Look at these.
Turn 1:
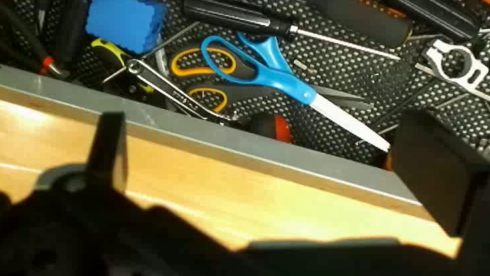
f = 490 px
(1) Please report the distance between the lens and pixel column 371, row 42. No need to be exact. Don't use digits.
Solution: forty-seven centimetres
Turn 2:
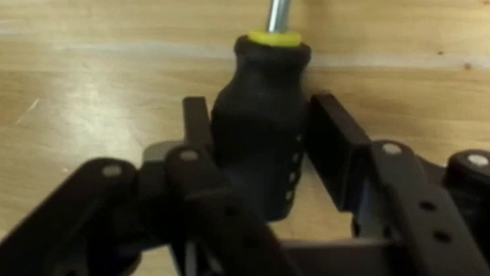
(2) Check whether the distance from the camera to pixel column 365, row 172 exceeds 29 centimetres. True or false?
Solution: false
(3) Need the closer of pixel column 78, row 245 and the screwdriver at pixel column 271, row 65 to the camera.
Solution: pixel column 78, row 245
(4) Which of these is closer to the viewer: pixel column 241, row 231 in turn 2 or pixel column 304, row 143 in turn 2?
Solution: pixel column 241, row 231 in turn 2
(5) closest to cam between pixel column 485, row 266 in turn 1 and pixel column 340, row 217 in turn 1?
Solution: pixel column 485, row 266 in turn 1
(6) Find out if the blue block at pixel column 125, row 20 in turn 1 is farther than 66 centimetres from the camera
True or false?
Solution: false
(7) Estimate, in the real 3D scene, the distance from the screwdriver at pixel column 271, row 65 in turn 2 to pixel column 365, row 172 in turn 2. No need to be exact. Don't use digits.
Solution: four centimetres
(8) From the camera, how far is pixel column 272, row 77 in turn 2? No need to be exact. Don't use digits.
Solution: fifteen centimetres
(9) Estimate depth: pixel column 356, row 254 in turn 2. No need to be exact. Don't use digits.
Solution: nine centimetres
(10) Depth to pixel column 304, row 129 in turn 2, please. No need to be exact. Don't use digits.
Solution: sixteen centimetres
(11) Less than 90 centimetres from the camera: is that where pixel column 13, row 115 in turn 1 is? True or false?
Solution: true
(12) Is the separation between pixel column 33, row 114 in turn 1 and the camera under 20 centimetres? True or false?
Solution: false
